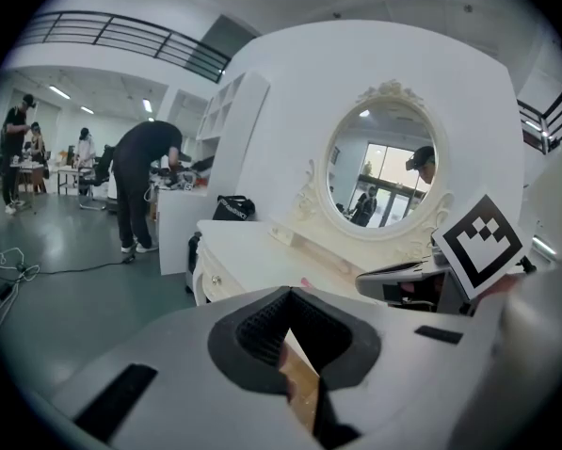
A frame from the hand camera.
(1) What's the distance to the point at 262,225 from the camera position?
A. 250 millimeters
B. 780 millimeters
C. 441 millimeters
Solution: B.
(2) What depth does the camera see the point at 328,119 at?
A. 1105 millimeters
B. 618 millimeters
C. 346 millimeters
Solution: B.
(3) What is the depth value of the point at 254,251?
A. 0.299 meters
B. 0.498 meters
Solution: B.
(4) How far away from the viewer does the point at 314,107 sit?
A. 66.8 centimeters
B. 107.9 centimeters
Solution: A.
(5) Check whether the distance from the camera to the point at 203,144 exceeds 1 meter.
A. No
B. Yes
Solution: B.
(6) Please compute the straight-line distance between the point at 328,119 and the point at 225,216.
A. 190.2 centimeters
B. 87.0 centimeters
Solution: B.
